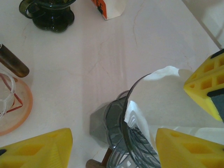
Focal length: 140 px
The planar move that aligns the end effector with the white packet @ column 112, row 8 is 0.4 centimeters to the left and 9.4 centimeters up.
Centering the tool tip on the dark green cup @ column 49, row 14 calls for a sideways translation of 13.4 centimeters to the left.
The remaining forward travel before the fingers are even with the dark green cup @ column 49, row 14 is 24.9 centimeters.
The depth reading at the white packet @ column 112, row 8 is 34.9 centimeters.
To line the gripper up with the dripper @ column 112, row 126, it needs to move 0.2 centimeters to the left.
